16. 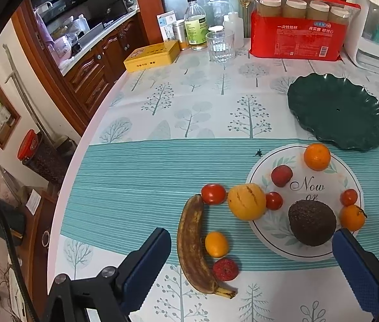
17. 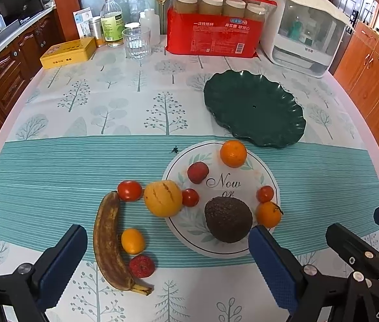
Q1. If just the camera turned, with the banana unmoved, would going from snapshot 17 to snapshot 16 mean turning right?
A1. no

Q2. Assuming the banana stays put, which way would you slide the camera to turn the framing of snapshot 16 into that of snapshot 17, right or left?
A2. right

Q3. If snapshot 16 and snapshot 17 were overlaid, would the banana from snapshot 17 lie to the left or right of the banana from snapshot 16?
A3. left

